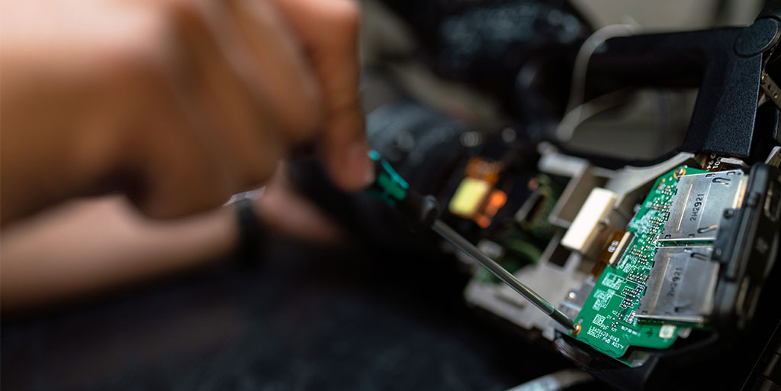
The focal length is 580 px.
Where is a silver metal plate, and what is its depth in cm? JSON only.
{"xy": [702, 205], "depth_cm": 17.6}
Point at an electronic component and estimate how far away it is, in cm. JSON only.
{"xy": [630, 281], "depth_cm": 18.7}
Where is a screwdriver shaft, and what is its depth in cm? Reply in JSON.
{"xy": [501, 273], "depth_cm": 20.1}
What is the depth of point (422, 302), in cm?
29.5
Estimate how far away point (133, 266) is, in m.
0.322
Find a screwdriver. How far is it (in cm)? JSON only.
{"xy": [429, 219], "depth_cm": 22.2}
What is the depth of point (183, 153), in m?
0.230
